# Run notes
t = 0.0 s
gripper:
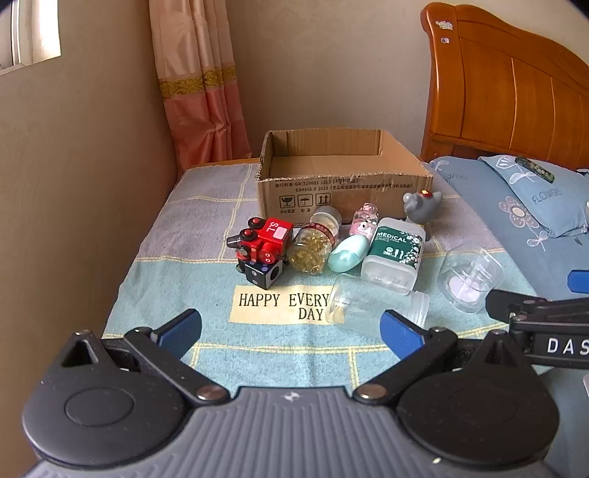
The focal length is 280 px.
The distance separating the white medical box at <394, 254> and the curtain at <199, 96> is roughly 27.1 inches.
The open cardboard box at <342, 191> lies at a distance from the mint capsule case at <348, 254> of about 4.3 inches.
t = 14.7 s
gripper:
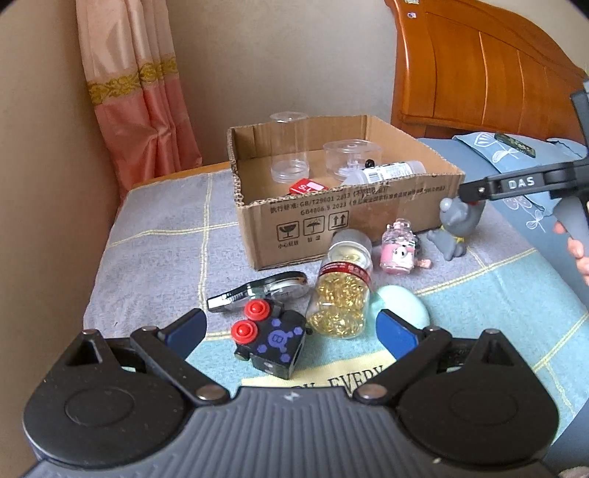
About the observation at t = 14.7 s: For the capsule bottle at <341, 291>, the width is 1.7 inches.
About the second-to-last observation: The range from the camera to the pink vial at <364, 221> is 13.7 inches.
